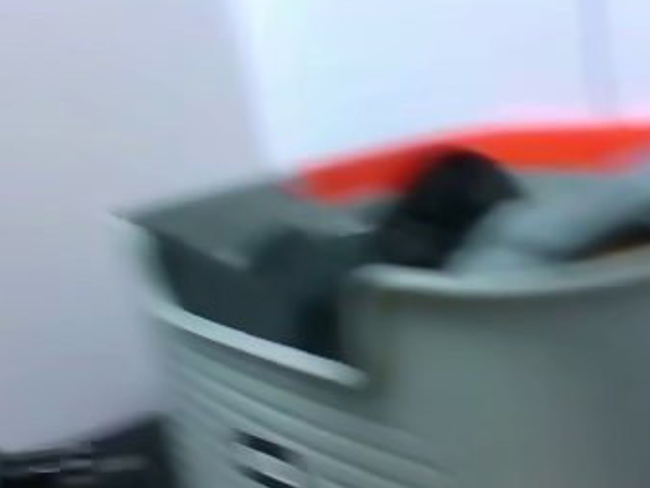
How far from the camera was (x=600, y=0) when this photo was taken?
71.3 centimetres

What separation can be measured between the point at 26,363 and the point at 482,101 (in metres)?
0.372

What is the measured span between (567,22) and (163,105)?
0.319 metres

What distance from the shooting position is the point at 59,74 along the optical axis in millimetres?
843

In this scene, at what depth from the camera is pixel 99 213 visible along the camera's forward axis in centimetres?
86.7

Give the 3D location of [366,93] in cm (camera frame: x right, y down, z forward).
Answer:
(3.1, -11.1, 87.1)

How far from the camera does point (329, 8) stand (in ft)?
2.847

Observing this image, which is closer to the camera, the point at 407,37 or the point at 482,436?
the point at 482,436

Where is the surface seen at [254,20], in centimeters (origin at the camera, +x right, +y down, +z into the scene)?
(-5.4, -17.2, 90.6)

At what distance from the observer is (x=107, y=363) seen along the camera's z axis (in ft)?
2.879

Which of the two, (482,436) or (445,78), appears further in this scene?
(445,78)

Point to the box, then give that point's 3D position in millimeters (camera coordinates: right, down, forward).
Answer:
(560, 452), at (65, 57, 323)

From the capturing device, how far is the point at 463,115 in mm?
815

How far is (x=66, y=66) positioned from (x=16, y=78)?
3.9cm

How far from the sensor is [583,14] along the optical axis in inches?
28.49

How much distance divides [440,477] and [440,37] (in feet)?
1.649

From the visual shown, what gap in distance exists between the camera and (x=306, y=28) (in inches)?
35.04

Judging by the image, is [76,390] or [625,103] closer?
[625,103]
